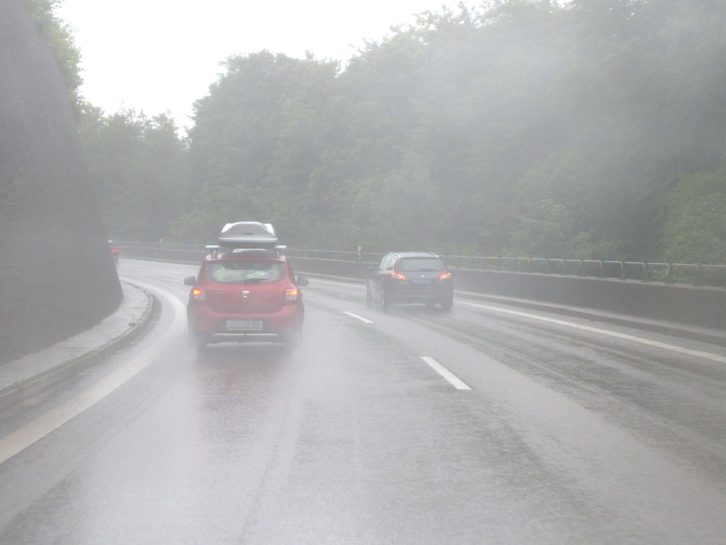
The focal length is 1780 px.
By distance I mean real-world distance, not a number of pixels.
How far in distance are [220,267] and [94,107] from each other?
3593 centimetres

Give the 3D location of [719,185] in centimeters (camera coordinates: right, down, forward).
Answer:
(1078, -261, 5370)

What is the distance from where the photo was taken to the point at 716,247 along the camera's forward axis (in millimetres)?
45898

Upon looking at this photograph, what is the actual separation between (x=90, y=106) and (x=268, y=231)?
118ft

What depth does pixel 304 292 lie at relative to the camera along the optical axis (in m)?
25.0

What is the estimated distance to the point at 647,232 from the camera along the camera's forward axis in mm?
70373

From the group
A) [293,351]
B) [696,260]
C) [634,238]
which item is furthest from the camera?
[634,238]

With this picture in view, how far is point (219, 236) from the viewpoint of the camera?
24952mm

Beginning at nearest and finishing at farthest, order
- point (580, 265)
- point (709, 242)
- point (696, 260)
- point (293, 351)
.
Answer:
point (293, 351), point (709, 242), point (696, 260), point (580, 265)

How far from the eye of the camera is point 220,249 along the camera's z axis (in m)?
25.8

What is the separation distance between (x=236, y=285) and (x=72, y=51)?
21.4 metres

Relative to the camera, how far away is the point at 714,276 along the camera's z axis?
149 ft

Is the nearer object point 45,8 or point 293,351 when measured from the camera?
point 293,351

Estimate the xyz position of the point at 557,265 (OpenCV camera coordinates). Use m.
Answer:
(7.16, -0.26, 65.42)

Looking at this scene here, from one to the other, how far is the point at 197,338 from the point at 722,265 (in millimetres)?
23370

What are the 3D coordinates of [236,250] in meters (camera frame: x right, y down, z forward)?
(-1.82, -0.31, 25.57)

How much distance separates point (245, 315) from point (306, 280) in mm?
1013

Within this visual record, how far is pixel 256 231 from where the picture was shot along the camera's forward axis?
25.2 meters

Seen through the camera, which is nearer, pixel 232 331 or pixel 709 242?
pixel 232 331

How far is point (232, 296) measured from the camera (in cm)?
2484

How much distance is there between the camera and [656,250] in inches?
2729

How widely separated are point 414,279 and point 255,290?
1870 cm

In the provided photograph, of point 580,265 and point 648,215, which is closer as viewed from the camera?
point 580,265
